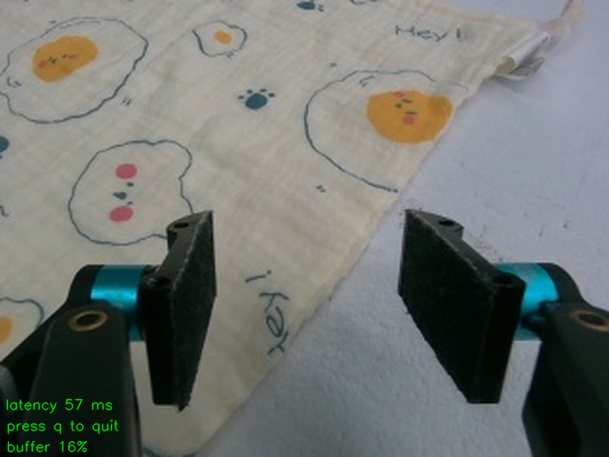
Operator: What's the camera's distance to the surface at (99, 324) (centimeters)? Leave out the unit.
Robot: 6.2
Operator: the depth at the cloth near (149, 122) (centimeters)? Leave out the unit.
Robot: 17.8
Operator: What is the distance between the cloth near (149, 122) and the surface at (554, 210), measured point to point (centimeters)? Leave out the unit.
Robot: 16.6
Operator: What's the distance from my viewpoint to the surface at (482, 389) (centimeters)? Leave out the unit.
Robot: 7.5
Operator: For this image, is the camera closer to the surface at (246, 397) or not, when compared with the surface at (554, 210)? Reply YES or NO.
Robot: YES
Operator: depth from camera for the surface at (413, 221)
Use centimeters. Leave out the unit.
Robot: 9.9
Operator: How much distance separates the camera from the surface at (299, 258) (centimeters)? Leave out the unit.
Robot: 14.3
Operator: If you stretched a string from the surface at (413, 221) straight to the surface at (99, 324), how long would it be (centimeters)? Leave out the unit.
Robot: 7.0
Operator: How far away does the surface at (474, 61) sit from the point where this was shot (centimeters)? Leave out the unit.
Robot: 20.9
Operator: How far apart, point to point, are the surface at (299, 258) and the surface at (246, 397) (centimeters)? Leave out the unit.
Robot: 4.8
